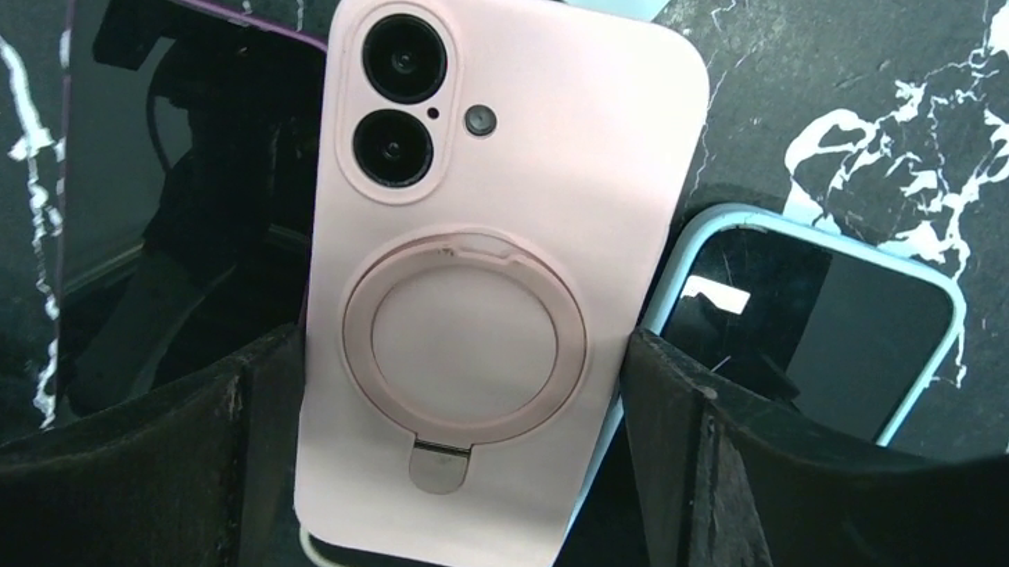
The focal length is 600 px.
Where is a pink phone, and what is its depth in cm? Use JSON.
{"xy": [516, 103], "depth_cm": 11.6}
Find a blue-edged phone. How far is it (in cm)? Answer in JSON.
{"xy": [822, 319], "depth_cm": 15.6}
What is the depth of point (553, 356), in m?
0.134
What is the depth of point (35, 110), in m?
0.161
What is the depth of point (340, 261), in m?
0.129
